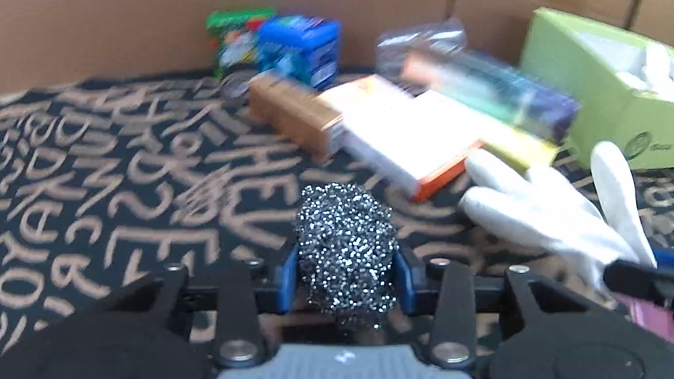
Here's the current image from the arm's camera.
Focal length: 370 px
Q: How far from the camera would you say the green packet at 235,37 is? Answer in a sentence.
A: The depth of the green packet at 235,37 is 30.7 centimetres.
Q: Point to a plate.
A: This image doesn't seem to have a plate in it.
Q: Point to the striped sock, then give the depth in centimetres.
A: The camera can't see the striped sock from here.
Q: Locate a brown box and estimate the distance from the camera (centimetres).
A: 294,117, 24.9 centimetres
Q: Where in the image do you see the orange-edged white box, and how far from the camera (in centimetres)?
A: 406,134, 25.0 centimetres
